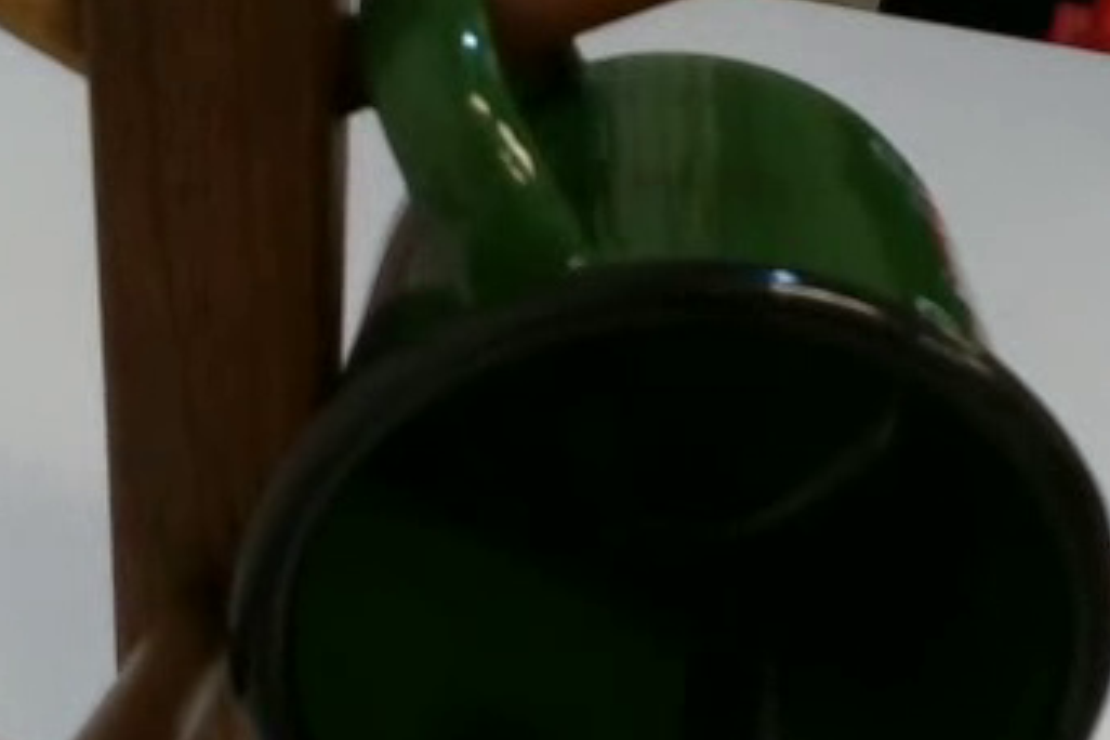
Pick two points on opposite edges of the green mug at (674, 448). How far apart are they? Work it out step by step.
True size ≈ 7.6 cm
Endpoints: (346, 378), (1108, 542)
Apparent size = √((1108 − 346)² + (542 − 378)²) = 779 px
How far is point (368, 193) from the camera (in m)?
0.672
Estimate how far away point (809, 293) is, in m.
0.185
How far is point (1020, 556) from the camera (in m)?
0.225
